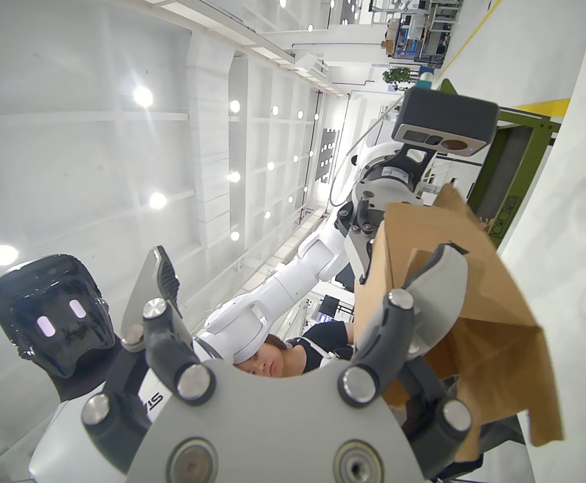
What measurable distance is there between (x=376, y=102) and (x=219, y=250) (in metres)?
5.558

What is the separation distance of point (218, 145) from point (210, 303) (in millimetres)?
3809

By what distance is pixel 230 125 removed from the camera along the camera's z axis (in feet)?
16.042

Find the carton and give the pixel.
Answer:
[480,284]

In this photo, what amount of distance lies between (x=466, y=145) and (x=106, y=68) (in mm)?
4791

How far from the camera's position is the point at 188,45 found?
383.6 cm

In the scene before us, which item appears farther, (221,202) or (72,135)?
(221,202)

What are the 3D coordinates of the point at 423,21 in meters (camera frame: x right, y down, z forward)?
(2.412, -3.570, 3.233)

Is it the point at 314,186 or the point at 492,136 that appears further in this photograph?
the point at 314,186

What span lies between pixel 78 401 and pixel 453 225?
51.2 centimetres

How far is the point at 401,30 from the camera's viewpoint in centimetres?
349.4

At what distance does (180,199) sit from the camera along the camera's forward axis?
451.8cm

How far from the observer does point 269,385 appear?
5.7 centimetres

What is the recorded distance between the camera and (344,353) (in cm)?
73.5

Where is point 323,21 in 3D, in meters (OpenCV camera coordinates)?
(1.099, -5.410, 5.173)

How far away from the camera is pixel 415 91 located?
0.148 m

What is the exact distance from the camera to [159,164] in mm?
4077

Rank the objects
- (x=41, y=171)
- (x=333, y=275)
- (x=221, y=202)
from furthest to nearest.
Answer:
1. (x=221, y=202)
2. (x=41, y=171)
3. (x=333, y=275)
